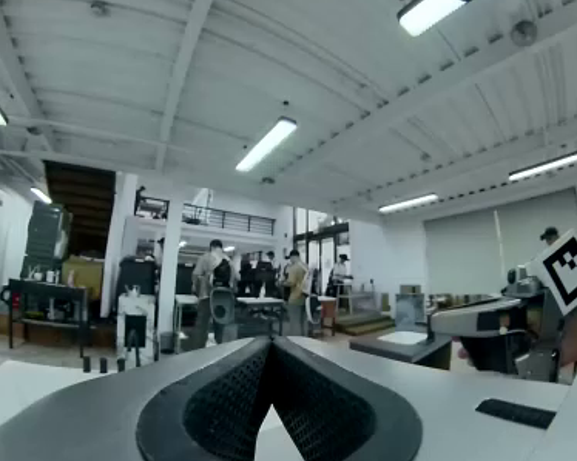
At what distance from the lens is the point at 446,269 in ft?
16.117

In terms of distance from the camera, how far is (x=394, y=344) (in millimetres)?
1429

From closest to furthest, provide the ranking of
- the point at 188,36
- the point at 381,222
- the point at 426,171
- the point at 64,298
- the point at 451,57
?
the point at 188,36, the point at 451,57, the point at 64,298, the point at 426,171, the point at 381,222

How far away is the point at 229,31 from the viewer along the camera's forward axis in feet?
4.485

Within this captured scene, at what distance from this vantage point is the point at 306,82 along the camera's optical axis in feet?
6.347

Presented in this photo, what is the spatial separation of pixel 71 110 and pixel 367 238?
6769 mm

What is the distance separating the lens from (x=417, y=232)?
5437 millimetres

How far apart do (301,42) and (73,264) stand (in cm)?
372.5

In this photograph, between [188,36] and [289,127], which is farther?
[289,127]

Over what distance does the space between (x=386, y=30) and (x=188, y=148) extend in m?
2.438

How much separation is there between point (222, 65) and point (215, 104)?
1.722ft

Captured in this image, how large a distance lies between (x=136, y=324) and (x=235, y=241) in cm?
364.0

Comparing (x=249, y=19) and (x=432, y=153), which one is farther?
(x=432, y=153)

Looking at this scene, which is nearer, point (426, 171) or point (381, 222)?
point (426, 171)

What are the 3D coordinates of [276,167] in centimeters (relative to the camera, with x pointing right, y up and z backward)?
(-17.7, 102.1, -367.1)

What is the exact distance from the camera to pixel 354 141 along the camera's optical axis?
2.533 meters

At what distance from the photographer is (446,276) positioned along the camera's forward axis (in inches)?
193.23

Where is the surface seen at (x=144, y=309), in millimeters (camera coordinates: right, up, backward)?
(-1776, -1004, -2511)

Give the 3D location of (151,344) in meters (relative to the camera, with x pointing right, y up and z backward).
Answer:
(-1.680, -1.461, -2.473)

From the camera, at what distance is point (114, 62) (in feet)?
4.654

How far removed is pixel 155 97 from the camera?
76.79 inches

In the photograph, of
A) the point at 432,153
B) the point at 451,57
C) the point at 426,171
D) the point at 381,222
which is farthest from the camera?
the point at 381,222

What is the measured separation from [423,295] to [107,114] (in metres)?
6.579
